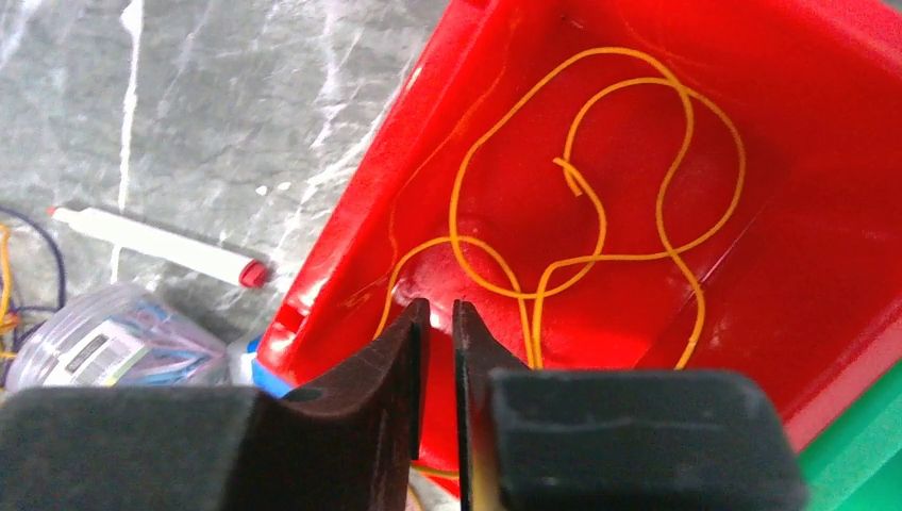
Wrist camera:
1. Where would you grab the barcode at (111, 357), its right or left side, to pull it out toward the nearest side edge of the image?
Left
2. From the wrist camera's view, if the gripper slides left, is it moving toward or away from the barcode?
Toward
